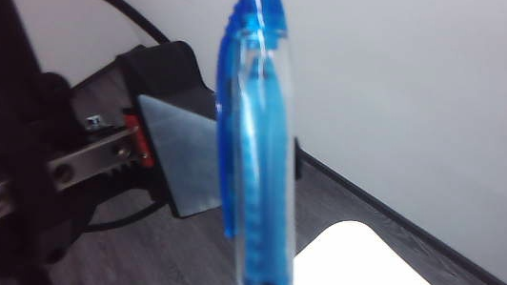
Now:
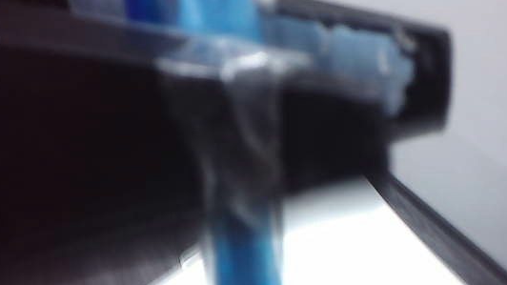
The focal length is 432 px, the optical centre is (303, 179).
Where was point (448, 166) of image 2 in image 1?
[452, 202]
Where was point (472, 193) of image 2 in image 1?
[479, 226]
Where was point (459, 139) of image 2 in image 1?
[457, 175]
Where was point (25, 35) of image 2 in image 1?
moved
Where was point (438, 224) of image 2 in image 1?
[453, 260]
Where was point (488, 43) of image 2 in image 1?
[466, 86]
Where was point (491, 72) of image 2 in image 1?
[474, 112]
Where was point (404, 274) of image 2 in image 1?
out of view
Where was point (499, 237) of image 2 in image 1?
out of view
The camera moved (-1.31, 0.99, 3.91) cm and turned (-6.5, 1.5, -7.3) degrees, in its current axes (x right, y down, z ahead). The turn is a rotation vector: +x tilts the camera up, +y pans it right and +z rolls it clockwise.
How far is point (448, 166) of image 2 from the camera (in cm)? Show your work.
In image 1: (452, 202)
Lens distortion: small
Corrected for the turn = (452, 202) rotated by (6.5, -1.5, 7.3) degrees = (438, 171)
Disparity in x = 438 - 448 = -10 px
Pixels from centre = 438 - 303 = 135 px
Depth = (focal length * move right - pixels from centre * move ahead) / disparity = (432 * (-1.31) - 135 * 3.91) / (-10) = (-565.92 - 527.85) / (-10) = -1093.77 / (-10) = 109.4 cm
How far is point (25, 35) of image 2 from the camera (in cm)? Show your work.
In image 1: it moved, so can't triangulate
Depth ≈ 5.4 cm
